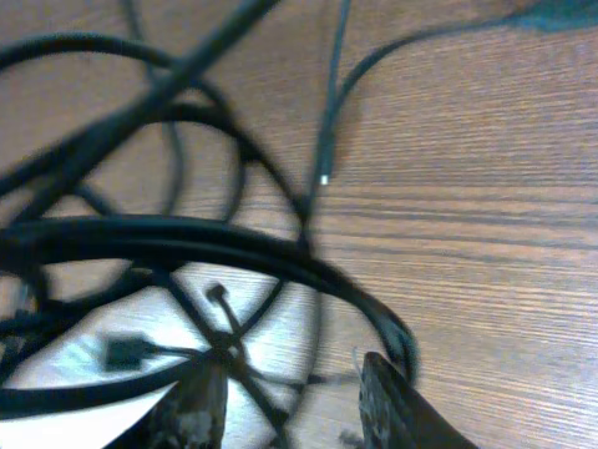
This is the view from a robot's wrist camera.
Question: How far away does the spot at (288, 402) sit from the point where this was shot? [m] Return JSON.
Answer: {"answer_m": 0.273}

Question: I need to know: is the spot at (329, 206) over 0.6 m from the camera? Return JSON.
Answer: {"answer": false}

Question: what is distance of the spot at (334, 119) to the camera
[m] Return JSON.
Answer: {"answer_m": 0.233}

